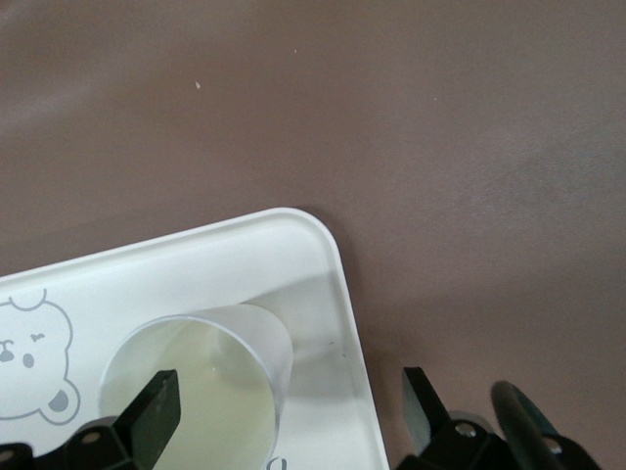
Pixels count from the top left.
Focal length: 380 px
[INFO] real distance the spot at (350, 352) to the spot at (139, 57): 22.8 cm
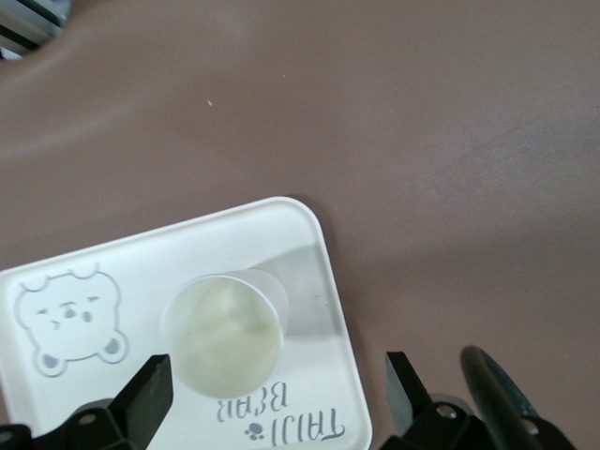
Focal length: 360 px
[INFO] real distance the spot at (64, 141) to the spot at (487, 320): 38.2 cm
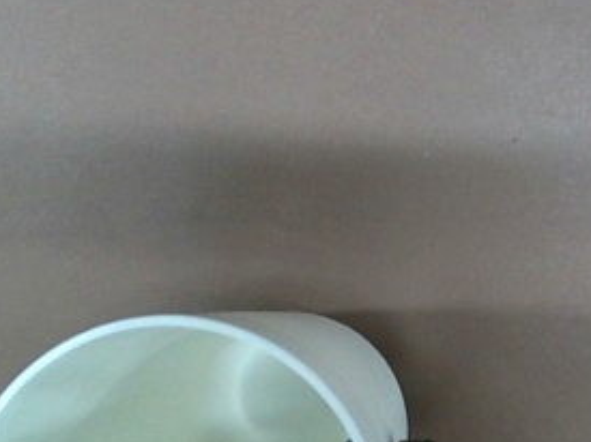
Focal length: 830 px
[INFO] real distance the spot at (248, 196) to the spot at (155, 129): 3.1 cm
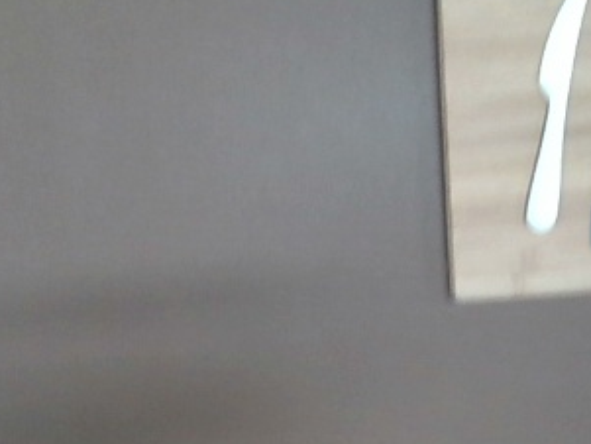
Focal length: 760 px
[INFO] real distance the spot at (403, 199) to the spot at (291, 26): 15.2 cm
